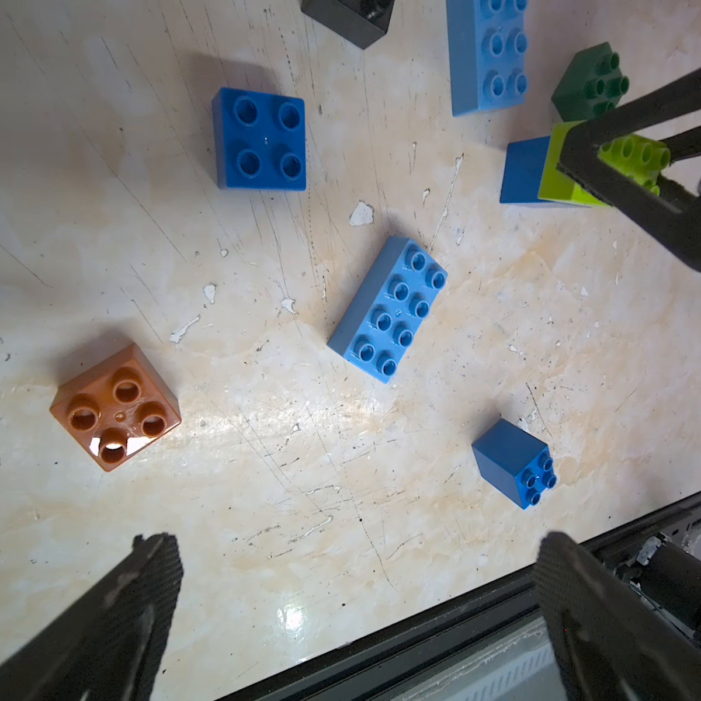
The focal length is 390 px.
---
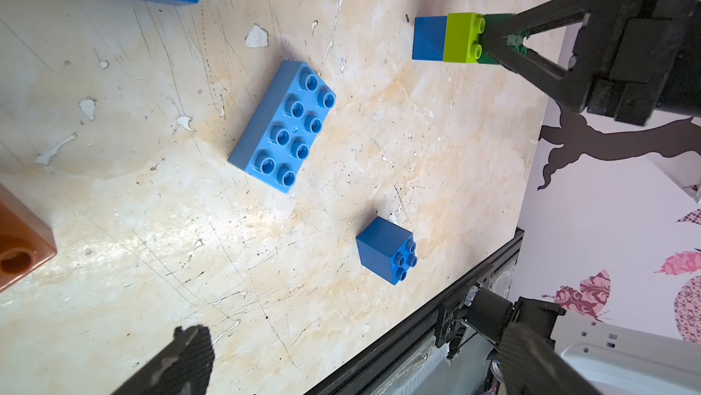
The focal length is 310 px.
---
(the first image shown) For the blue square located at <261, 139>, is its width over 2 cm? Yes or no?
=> Yes
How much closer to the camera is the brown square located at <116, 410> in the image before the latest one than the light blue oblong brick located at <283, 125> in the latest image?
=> 2.4 cm
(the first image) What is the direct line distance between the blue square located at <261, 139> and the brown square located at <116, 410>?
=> About 10.8 cm
